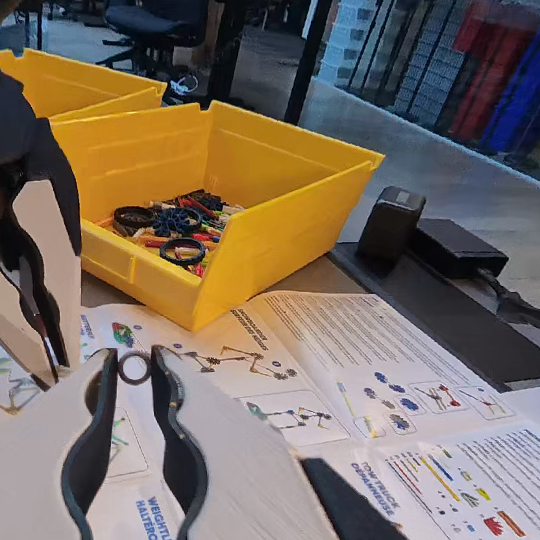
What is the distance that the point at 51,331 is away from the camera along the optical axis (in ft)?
0.799

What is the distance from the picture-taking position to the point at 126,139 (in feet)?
1.813

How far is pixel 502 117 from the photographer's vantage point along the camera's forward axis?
5.125 m

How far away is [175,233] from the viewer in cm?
55.9

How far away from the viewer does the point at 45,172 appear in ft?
0.874

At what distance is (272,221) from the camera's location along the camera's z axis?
0.437 m

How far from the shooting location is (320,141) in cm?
62.6

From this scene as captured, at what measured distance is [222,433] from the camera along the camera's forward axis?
0.098 metres

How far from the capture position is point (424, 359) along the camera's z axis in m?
0.470
